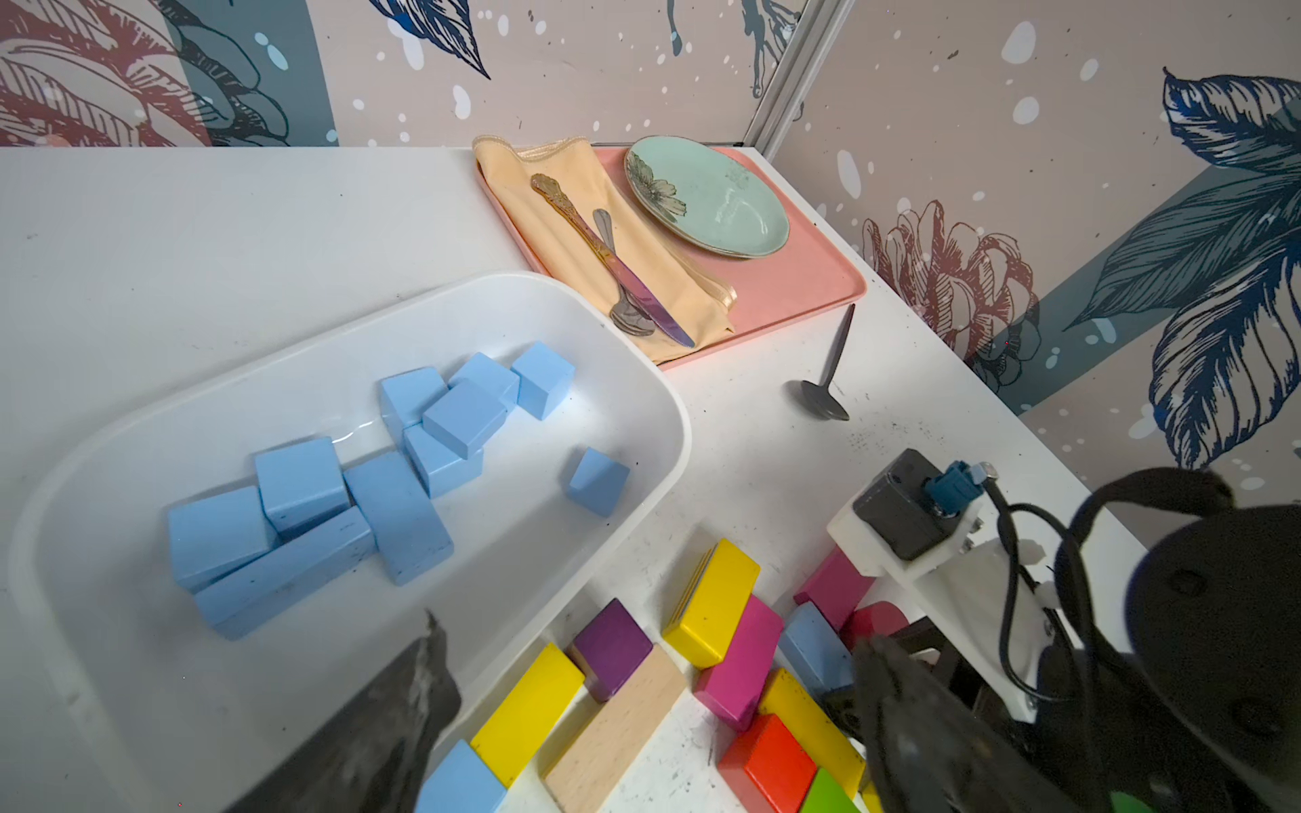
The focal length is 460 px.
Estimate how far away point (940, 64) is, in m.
0.528
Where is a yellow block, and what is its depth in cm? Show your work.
Position in the image: (707, 616)
Edge pixels: (687, 590), (740, 619)
Size in pixels = √((740 - 687)² + (619 - 590)²) = 60 px
Physical size ≈ 3.2 cm
Distance from the camera = focal length · physical size / size in pixels = 460 · 3.2 / 60 = 24.5 cm
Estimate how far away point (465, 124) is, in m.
0.466
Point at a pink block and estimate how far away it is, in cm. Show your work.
Position in the image: (729, 687)
Edge pixels: (715, 715), (778, 616)
Size in pixels = √((778 - 715)² + (715 - 616)²) = 117 px
Physical size ≈ 6.2 cm
Distance from the camera = focal length · physical size / size in pixels = 460 · 6.2 / 117 = 24.4 cm
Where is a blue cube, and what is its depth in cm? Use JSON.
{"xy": [268, 585], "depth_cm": 18.7}
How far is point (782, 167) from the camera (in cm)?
72.0
